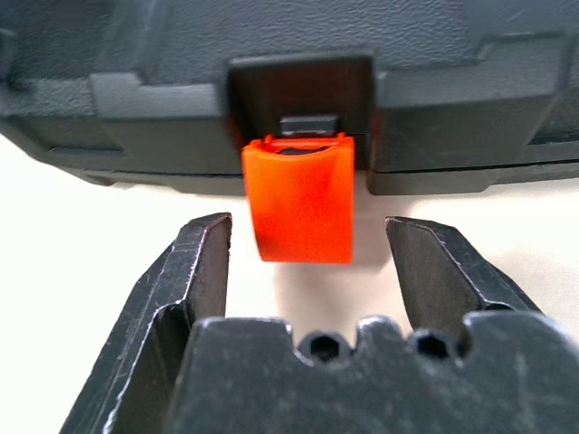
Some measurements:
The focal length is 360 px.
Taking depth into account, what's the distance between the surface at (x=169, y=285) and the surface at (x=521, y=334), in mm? 60 millimeters.
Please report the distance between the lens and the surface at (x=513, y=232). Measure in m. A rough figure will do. 0.11 meters.
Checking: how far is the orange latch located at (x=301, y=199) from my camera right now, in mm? 92 millimeters.
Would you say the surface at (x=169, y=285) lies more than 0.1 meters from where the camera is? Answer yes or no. No.
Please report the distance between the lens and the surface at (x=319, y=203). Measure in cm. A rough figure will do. 9 centimeters.
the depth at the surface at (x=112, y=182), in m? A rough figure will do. 0.15 meters.
